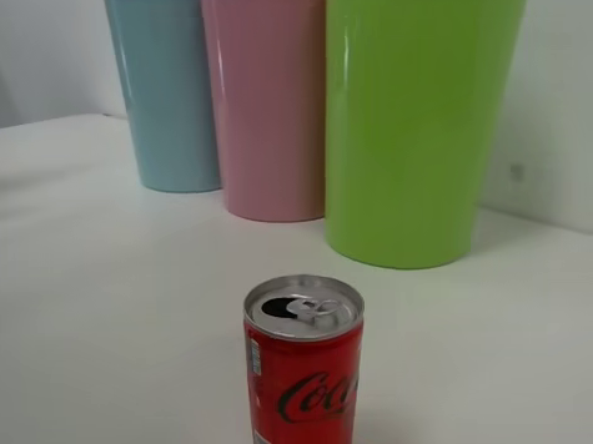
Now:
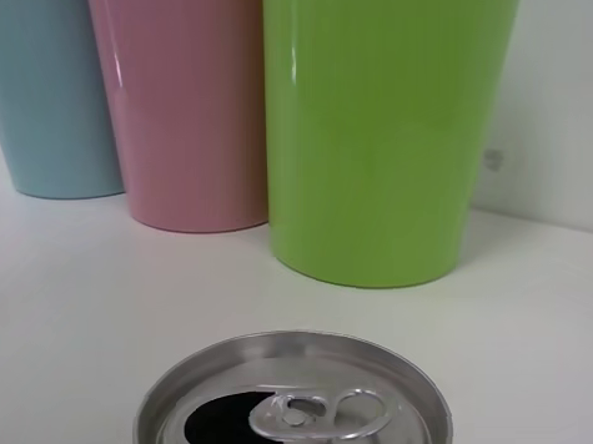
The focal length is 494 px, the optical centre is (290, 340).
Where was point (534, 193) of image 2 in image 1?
[549, 201]
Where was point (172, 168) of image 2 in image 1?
[258, 174]
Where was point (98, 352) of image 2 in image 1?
[201, 297]
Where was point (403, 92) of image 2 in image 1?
[418, 130]
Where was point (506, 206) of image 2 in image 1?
[525, 210]
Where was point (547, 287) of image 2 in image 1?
[533, 275]
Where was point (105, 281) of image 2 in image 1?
[206, 253]
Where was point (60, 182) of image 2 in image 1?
[175, 179]
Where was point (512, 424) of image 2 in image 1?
[465, 358]
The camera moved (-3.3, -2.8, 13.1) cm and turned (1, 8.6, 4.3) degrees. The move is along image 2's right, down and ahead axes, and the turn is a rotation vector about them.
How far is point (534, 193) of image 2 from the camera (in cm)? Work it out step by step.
In image 1: (549, 201)
Lens distortion: small
Without the rotation = (549, 201) rotated by (-1, -8.6, -4.3) degrees = (450, 203)
Parallax in x = 450 - 534 = -84 px
Pixels from centre = 450 - 290 = 160 px
Depth = (focal length × move right - pixels from centre × move ahead) / parallax = (494 × (-3.3) - 160 × 13.1) / (-84) = (-1630.2 - 2096) / (-84) = -3726.2 / (-84) = 44.4 cm
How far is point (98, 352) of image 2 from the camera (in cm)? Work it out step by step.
In image 1: (201, 297)
Lens distortion: small
Without the rotation = (201, 297) rotated by (-1, -8.6, -4.3) degrees = (119, 314)
Parallax in y = 314 - 352 = -38 px
Pixels from centre = 314 - 340 = -26 px
Depth = (focal length × move down - pixels from centre × move ahead) / parallax = (494 × (-2.8) - (-26) × 13.1) / (-38) = (-1383.2 - (-340.6)) / (-38) = -1042.6 / (-38) = 27.4 cm
